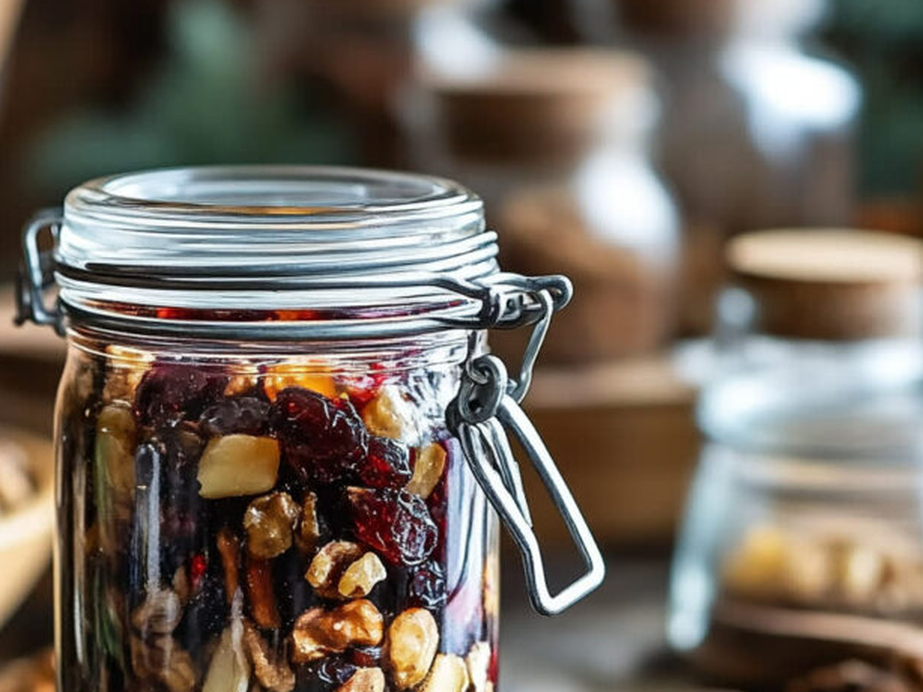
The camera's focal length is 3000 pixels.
The distance separating the glass jar at (x=283, y=501) and the wire bail clasp at (x=498, y=465) is roughly 53 mm.
The nearer to the camera, of the wire bail clasp at (x=498, y=465) and the glass jar lid at (x=869, y=409), is the wire bail clasp.
The physical length of the wire bail clasp at (x=498, y=465) comes to roughly 64 mm.
Between the blurred background jar at (x=851, y=509) and the glass jar at (x=283, y=501), the greater distance from the camera belongs to the blurred background jar.
